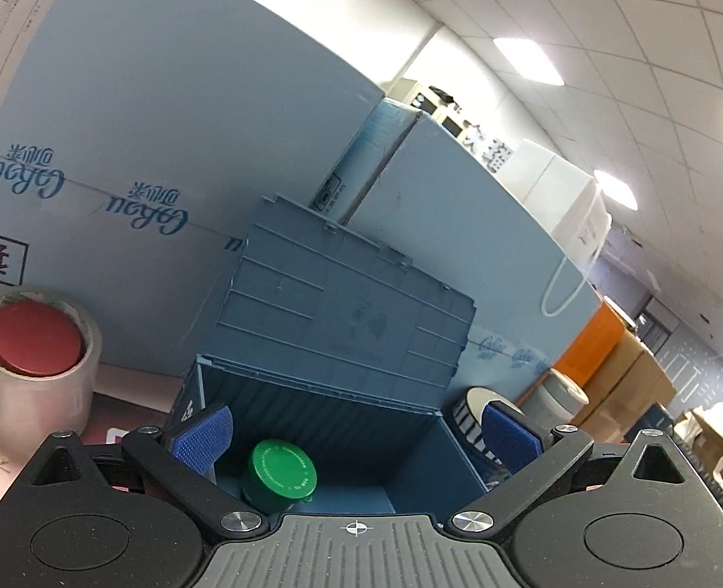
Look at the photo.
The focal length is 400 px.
pixel of the green-capped container: (281, 477)
blue plastic storage box pixel: (410, 469)
estimated depth of point (624, 186): 155 inches
pixel of the tape roll: (35, 368)
